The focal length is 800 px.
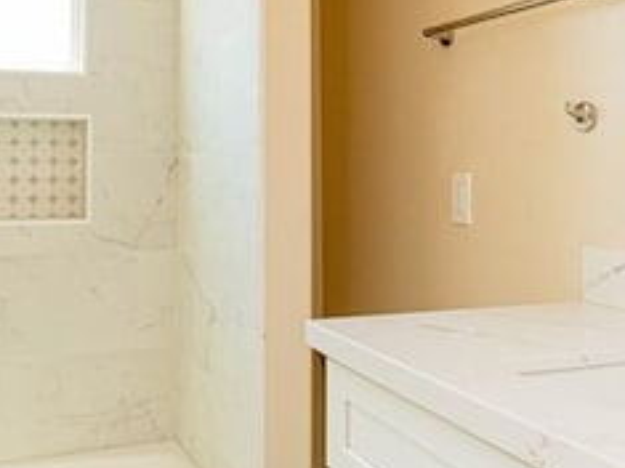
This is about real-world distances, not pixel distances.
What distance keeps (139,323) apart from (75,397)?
263 mm

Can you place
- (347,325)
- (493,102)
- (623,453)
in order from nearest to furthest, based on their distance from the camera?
(623,453) < (347,325) < (493,102)

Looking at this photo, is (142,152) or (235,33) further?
(142,152)

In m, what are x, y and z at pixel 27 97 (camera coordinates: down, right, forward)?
(-0.38, -0.79, 2.18)

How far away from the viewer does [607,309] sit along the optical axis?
1.46 m

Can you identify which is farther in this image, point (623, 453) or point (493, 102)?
point (493, 102)

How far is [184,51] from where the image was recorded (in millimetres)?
2247

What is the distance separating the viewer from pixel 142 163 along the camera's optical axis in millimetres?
2319

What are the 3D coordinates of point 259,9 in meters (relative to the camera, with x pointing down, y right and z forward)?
(-0.48, -0.11, 1.65)

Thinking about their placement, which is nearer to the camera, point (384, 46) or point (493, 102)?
point (493, 102)

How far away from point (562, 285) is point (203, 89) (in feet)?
3.36

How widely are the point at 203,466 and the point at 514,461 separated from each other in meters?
1.47

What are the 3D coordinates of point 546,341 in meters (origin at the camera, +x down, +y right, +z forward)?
(0.14, 0.32, 1.15)

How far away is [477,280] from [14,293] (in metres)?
1.24

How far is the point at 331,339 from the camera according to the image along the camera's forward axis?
118cm

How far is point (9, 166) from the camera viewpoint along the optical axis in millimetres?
2236

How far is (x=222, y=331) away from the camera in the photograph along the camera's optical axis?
1.98 metres

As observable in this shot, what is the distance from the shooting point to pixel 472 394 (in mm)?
872

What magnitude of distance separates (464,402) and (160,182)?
163 centimetres

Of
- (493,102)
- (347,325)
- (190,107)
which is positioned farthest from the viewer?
(190,107)

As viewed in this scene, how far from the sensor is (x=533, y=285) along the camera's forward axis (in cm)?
171

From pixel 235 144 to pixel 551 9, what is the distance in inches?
29.3

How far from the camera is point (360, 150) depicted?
2.47 meters
